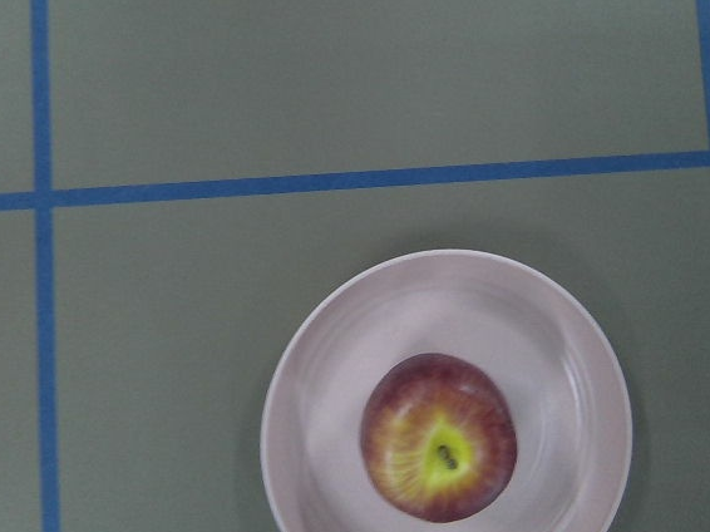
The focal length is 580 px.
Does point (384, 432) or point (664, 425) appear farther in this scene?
point (664, 425)

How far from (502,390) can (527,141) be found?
14.7 centimetres

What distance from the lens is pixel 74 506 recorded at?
1.091 ft

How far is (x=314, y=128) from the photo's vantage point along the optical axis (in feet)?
1.121

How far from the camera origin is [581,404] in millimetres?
326

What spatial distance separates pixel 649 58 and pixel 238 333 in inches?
11.61

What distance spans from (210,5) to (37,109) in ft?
0.384

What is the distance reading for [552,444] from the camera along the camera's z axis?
0.330 meters

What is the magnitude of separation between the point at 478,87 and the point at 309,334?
0.578 feet

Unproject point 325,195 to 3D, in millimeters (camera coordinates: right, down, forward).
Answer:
(-17, -41, 341)

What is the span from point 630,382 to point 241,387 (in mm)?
226

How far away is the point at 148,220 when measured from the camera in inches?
13.34

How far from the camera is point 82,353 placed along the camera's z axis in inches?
13.21

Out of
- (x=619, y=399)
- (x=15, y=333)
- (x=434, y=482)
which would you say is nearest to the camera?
(x=434, y=482)

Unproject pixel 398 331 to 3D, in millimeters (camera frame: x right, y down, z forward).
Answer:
(25, 37, 330)

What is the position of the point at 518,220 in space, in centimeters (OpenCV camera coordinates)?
(9.7, -2.7, 34.1)

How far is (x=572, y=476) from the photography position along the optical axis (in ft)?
1.072

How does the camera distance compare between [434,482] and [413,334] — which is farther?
[413,334]

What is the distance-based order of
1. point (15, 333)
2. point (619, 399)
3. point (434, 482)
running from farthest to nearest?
point (15, 333), point (619, 399), point (434, 482)

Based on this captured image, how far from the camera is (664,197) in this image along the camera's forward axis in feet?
1.124

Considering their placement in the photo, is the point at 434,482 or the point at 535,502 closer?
the point at 434,482

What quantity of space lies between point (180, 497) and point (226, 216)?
162 millimetres

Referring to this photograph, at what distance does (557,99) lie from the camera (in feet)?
1.130
